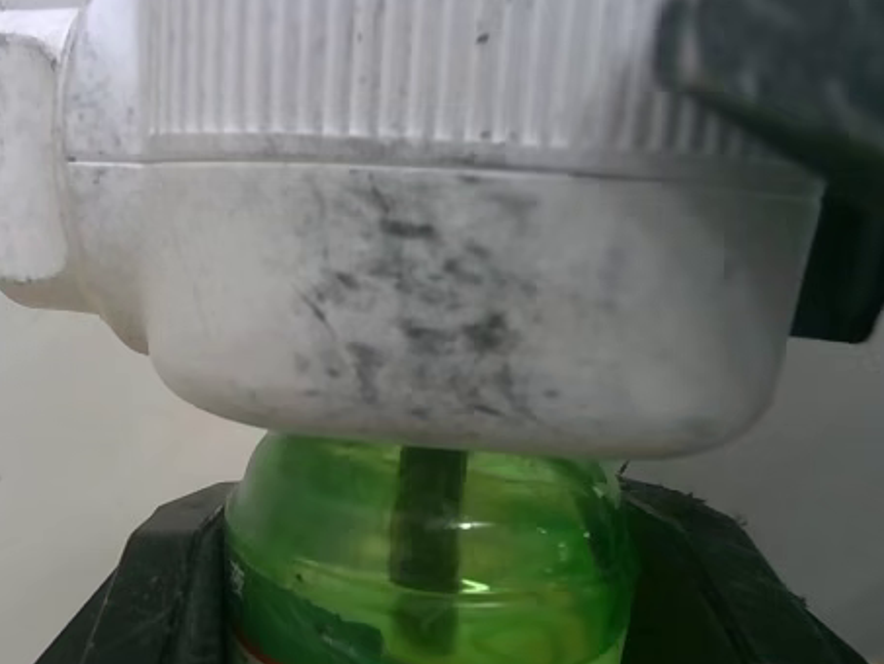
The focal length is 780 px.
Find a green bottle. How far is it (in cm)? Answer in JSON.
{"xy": [428, 620], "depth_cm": 6.6}
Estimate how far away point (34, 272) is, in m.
0.070
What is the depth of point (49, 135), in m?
0.066
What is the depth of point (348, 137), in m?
0.052
